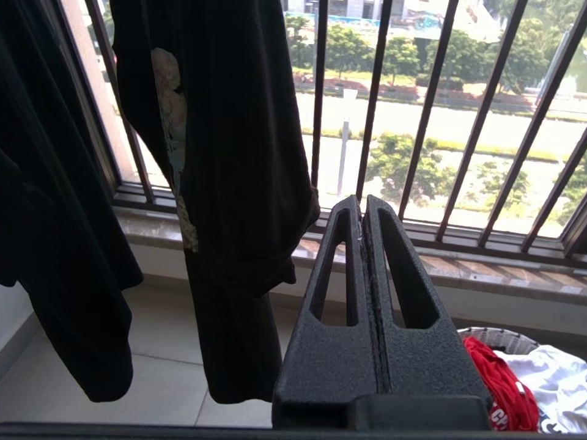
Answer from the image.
- Tell me the distance from the viewpoint to the surface at x=545, y=253.
Options: 1.145m | 2.778m | 0.735m | 1.783m
- 1.145m
- Tell me the distance from the viewpoint to the surface at x=515, y=193.
Options: 0.649m | 1.089m
- 1.089m
- Tell me the distance from the viewpoint to the surface at x=547, y=225.
Options: 1.642m | 1.158m | 2.329m
- 1.158m
- Tell me the distance from the viewpoint to the surface at x=134, y=179.
Options: 1.488m | 7.126m | 3.256m
- 1.488m
- Tell me the distance from the viewpoint to the surface at x=40, y=373.
Options: 1.329m | 0.727m
- 1.329m
- Tell me the distance from the viewpoint to the surface at x=385, y=166.
Options: 0.688m | 1.125m
- 1.125m
- How far into the scene is the surface at x=60, y=382, counting from the camera?
Options: 1.300m | 2.805m | 6.052m
- 1.300m
